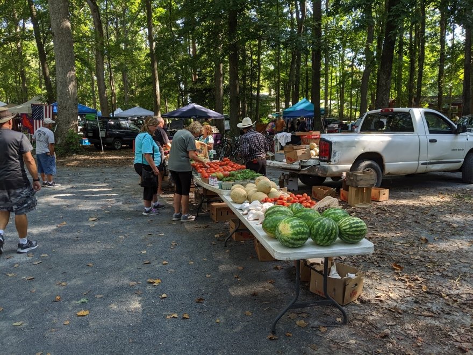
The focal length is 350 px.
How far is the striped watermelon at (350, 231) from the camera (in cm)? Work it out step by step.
Edge pixels: (338, 229), (367, 229)
True span: about 26.7 cm
Span in pixels = 367 - 338 = 29 px
Depth = focal length * true span / span in pixels = 350 * 26.7 / 29 = 322.2 cm
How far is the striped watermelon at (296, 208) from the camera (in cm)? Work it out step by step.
Edge pixels: (291, 210), (301, 204)
True span: about 14.0 cm
Span in pixels = sqrt((301 - 291)^2 + (210 - 204)^2) = 12 px
Depth = focal length * true span / span in pixels = 350 * 14.0 / 12 = 408.3 cm
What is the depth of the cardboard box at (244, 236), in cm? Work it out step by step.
Edge pixels: (231, 237), (253, 235)
True span: about 35.5 cm
Span in pixels = sqrt((253 - 231)^2 + (237 - 235)^2) = 22 px
Depth = focal length * true span / span in pixels = 350 * 35.5 / 22 = 564.8 cm
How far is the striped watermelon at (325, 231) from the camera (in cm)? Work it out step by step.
Edge pixels: (323, 216), (323, 246)
True span: about 27.1 cm
Span in pixels = 246 - 216 = 30 px
Depth = focal length * true span / span in pixels = 350 * 27.1 / 30 = 316.2 cm
